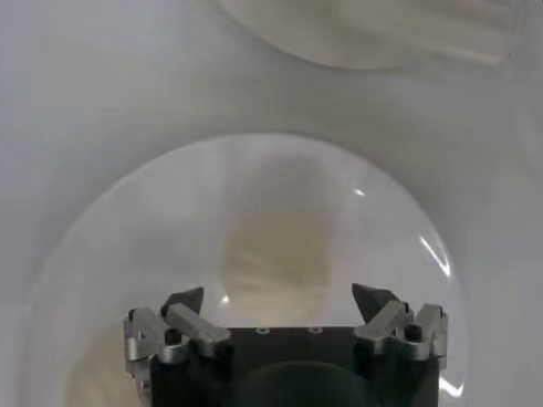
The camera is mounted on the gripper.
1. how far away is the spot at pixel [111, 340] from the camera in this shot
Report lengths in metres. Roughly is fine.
0.23 m.
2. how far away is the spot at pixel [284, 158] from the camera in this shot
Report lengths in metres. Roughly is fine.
0.25 m.
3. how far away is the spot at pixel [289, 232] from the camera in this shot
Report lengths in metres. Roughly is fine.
0.26 m.
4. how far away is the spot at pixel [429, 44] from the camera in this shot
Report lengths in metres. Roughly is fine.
0.30 m.
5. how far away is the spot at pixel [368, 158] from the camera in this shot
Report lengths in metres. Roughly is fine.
0.29 m.
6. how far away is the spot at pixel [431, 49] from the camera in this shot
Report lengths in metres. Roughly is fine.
0.30 m.
